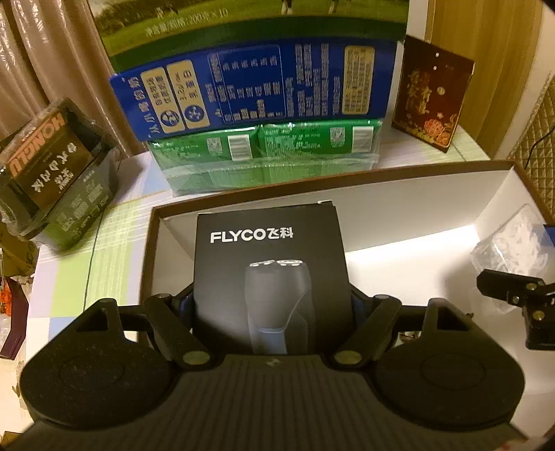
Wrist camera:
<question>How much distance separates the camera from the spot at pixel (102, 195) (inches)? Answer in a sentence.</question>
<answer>Its depth is about 13.0 in.</answer>
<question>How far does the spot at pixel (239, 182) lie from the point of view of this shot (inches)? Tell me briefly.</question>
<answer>Approximately 12.2 in.</answer>
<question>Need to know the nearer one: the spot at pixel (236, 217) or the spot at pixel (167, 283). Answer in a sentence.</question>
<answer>The spot at pixel (236, 217) is the nearer one.</answer>
